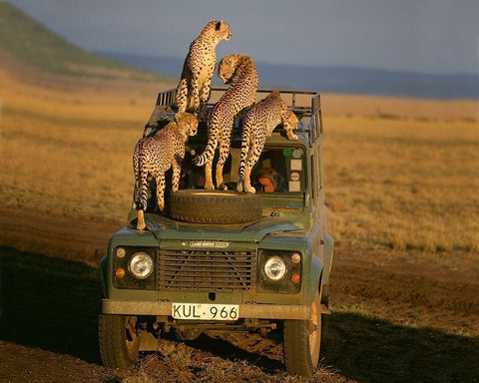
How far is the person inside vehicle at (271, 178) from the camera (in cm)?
1806.2
